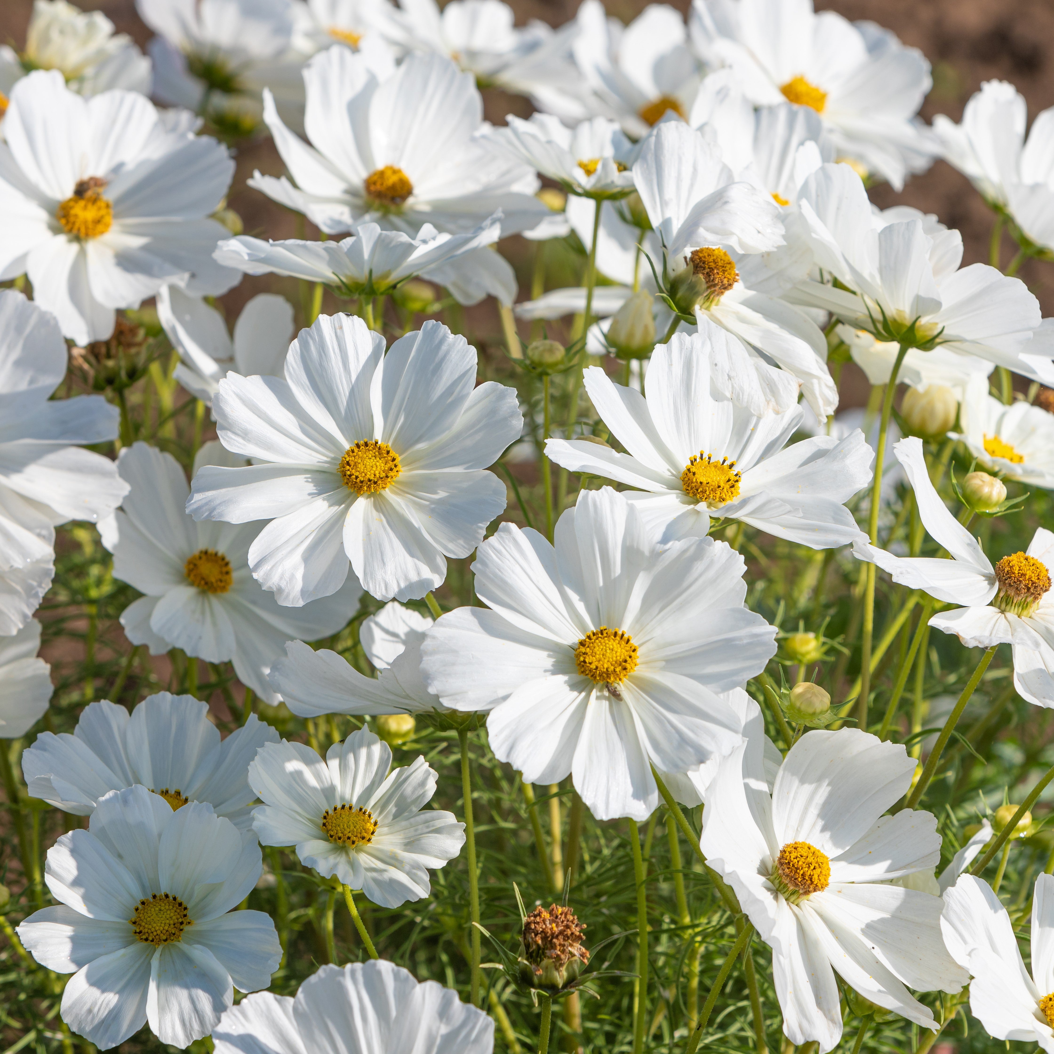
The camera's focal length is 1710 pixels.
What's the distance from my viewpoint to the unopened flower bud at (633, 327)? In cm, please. 48.5 cm
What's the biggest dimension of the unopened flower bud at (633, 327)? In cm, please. 2.0 cm
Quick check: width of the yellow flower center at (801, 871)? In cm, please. 1.4 cm
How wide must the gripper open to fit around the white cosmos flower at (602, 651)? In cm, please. 7.9 cm
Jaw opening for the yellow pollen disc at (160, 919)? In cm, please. 1.3 cm
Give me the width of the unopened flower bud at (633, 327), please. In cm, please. 1.3 cm
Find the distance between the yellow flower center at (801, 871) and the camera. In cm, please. 40.3 cm
